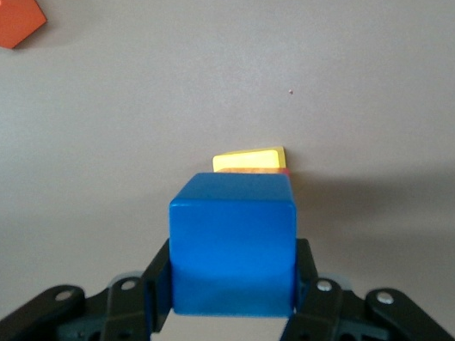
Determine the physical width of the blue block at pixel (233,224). Approximately 4.9 cm.
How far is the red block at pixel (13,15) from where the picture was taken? Estimated at 28.9 cm.
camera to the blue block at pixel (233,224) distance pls Depth: 12.7 cm.
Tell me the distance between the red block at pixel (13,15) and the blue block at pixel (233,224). ~29.8 cm
